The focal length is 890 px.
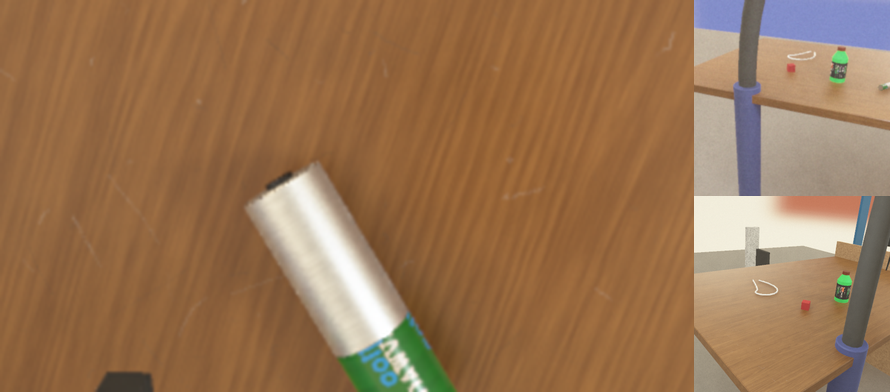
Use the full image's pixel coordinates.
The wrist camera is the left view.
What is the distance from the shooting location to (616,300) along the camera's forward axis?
22.3cm

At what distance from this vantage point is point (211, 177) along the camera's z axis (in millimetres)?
233

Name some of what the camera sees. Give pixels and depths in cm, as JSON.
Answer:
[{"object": "battery", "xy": [353, 305], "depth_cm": 21.2}]

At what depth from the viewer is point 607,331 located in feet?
0.737

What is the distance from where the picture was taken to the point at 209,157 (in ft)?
0.760
